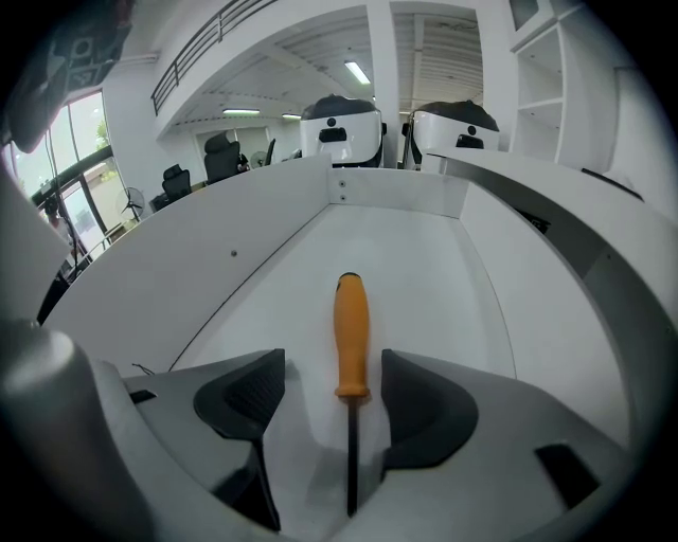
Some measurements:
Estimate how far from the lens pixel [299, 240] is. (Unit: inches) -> 9.3 inches, roughly.
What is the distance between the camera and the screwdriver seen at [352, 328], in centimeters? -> I'd estimate 10.5 centimeters.
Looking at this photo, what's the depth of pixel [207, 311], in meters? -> Approximately 0.133 meters.
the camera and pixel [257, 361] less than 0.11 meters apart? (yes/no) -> yes
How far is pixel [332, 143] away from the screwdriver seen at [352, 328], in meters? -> About 1.077 meters.
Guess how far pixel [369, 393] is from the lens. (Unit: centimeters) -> It's about 8.1 centimeters away.
